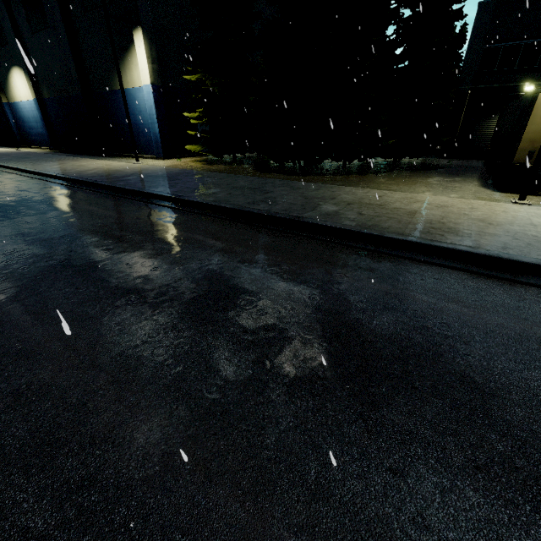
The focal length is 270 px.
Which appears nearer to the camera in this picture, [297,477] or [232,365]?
[297,477]

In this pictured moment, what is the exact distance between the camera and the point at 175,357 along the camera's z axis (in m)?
3.29

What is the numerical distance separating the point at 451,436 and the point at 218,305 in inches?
125

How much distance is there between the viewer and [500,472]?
219 centimetres

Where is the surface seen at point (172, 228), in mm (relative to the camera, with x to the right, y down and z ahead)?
(-2723, -1157, 7480)

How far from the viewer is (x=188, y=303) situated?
4281mm

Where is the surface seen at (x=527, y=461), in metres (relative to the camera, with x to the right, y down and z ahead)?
(2.14, 1.59, 2.25)

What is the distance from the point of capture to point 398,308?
4.18 meters

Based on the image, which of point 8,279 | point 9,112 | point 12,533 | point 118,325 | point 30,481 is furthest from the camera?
point 9,112

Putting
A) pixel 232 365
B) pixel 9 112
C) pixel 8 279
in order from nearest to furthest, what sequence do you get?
pixel 232 365 → pixel 8 279 → pixel 9 112

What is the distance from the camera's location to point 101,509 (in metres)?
1.98

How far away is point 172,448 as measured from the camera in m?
2.35

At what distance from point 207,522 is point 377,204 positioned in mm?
8740

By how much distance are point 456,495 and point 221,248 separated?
536 cm

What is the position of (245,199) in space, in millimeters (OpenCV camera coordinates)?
(-871, -2494, 9445)

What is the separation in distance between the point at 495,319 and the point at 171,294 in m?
4.97

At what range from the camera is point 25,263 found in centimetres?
557

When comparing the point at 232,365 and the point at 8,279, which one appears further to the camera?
the point at 8,279

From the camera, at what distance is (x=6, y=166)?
17.7 m

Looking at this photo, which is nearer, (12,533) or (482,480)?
(12,533)

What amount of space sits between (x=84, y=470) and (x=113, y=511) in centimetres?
46

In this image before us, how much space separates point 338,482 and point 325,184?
11.3 meters

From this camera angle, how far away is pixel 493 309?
4.13 m
